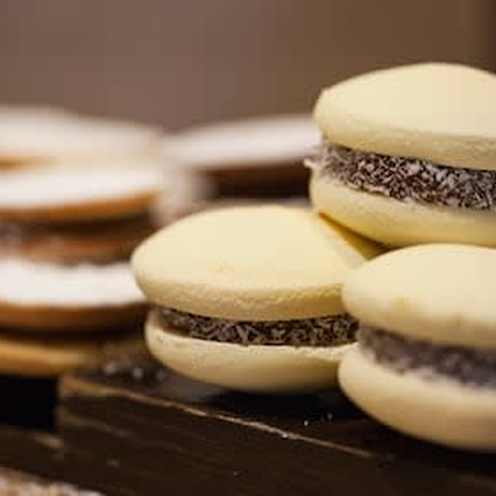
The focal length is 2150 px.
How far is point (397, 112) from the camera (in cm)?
48.1
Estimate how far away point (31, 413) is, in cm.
57.6
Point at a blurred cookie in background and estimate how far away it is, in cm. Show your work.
Position in the image: (248, 155)
Endpoints: (163, 153), (307, 155)
Span in the image = sqrt((307 - 163)^2 + (155 - 153)^2) = 144 px
Physical span: about 4.5 cm
Distance = focal length * physical span / span in the image = 2150 * 4.5 / 144 = 67.2 cm
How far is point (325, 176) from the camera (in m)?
0.499
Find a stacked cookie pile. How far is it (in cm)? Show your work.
Position in the image: (48, 245)
Endpoints: (15, 376), (82, 117)
Span in the image = sqrt((82 - 15)^2 + (376 - 117)^2) = 268 px
Physical span: about 7.3 cm
Distance = focal length * physical span / span in the image = 2150 * 7.3 / 268 = 58.6 cm
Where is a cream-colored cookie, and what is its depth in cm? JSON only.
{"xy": [482, 302], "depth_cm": 44.0}
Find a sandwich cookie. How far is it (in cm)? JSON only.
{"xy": [482, 348], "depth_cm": 43.8}
